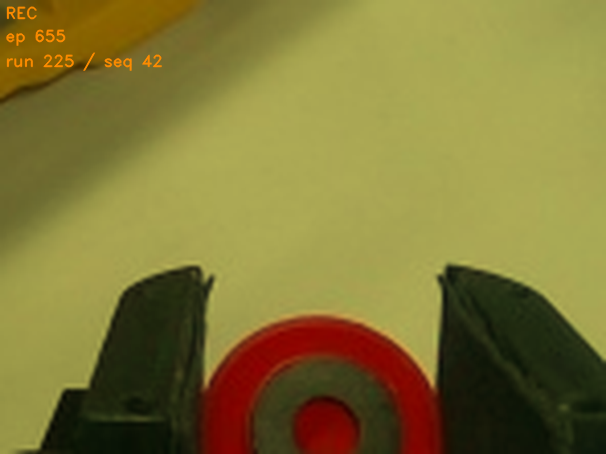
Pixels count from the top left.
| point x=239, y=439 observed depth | 8.8 cm |
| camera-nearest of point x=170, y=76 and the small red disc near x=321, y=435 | the small red disc near x=321, y=435 |
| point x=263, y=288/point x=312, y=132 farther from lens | point x=312, y=132 |
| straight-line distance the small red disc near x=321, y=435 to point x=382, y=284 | 18.7 cm |
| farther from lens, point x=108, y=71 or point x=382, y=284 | point x=108, y=71 |
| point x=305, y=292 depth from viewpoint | 26.9 cm |
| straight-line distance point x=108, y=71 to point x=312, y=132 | 7.8 cm |
